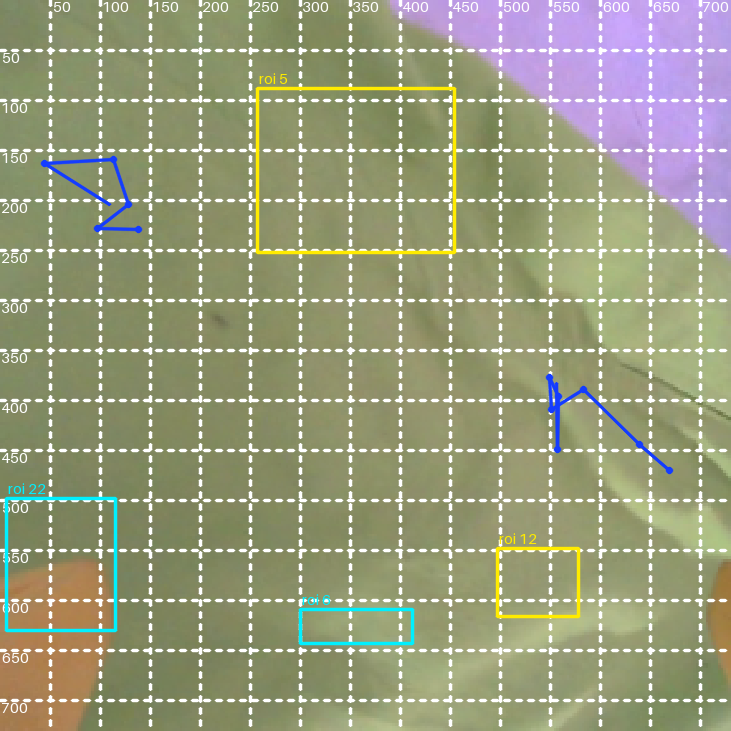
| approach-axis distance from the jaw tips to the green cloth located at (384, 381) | 0.129 metres |
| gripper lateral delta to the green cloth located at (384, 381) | 0.008 metres to the left |
